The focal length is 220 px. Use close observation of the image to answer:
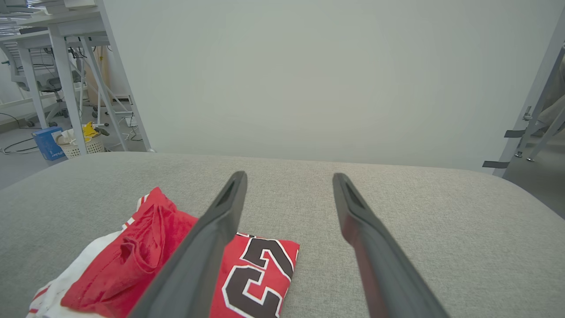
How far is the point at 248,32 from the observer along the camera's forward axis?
578 millimetres

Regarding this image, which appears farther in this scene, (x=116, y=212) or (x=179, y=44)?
(x=179, y=44)

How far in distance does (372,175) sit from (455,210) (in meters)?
0.138

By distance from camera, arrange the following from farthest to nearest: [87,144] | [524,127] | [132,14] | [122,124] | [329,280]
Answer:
[122,124] > [87,144] > [132,14] > [524,127] > [329,280]

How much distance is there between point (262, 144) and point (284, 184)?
37.0cm

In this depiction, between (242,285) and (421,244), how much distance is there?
21.6cm

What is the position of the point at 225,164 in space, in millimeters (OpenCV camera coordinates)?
(-119, 12, 465)

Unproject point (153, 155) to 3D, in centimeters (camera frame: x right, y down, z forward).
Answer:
(-31.5, -0.8, 53.4)

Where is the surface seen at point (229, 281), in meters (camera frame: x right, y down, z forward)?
(-0.045, 0.108, 0.189)

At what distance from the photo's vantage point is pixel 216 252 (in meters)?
0.074

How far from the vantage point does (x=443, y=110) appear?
0.556 metres

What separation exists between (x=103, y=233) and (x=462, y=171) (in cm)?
64.6

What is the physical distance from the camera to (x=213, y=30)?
597mm

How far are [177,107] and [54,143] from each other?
4.634 ft

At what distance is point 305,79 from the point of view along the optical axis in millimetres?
600

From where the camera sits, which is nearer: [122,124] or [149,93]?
[149,93]

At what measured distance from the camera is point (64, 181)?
433mm

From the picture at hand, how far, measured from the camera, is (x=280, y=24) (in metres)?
0.550

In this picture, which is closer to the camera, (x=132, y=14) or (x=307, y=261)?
(x=307, y=261)

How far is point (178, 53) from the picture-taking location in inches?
25.75

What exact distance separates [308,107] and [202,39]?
1.192ft

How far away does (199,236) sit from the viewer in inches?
2.85

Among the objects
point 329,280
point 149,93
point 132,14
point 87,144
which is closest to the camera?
point 329,280
